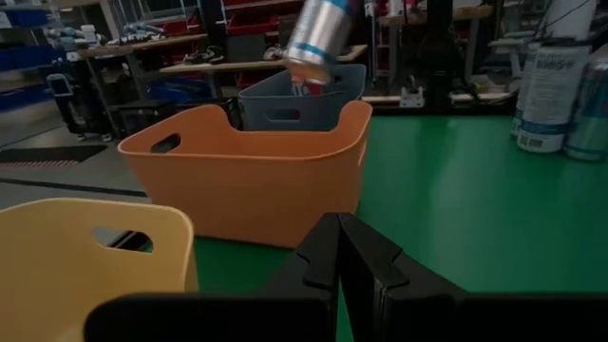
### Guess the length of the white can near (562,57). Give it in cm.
15.1

